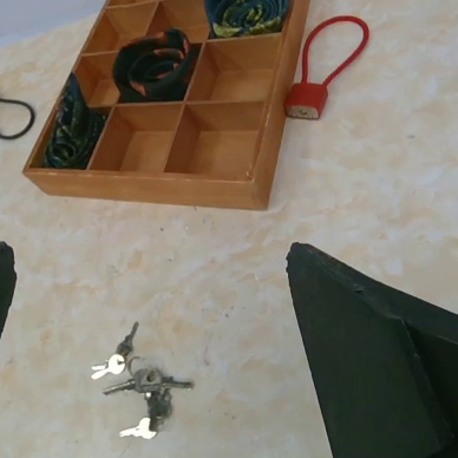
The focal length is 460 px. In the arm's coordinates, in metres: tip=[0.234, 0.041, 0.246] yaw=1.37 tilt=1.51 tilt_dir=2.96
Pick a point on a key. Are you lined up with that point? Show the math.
Key: pixel (139, 431)
Going straight down, the gripper lands at: (291, 401)
Gap right in the picture ≈ -0.118 m
Gap up in the picture ≈ -0.012 m
Picture right, in the arm's axes = (cos(yaw), sin(yaw)) = (cos(1.37), sin(1.37)) = (0.199, 0.980)
Picture up, in the arm's axes = (-sin(yaw), cos(yaw)) = (-0.980, 0.199)
Move = gap right · picture right + gap up · picture up = -0.118 · (0.199, 0.980) + (-0.012) · (-0.980, 0.199) = (-0.012, -0.118) m
New position = tip + move = (0.234, 0.041) + (-0.012, -0.118) = (0.222, -0.077) m
Length of the move = √((-0.012)² + (-0.118)²) = 0.119 m
Lined up (within 0.02 m)? 0.119 ≥ 0.02, so no
